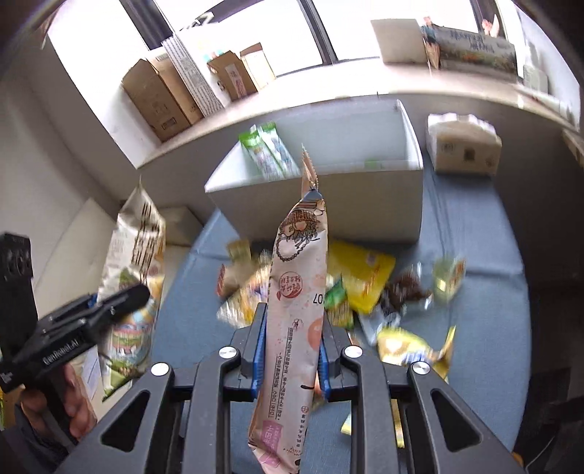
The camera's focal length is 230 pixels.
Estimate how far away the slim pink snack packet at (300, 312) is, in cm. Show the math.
Real span: about 2.5 cm
Opposite edges: (266, 308), (324, 315)
Apparent span = sqrt((324 - 266)^2 + (315 - 308)^2) = 58 px
Depth = focal length * real span / apparent span = 230 * 2.5 / 58 = 9.9 cm
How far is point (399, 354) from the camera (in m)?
0.17
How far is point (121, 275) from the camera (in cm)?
14.6
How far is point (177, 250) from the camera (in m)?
0.94
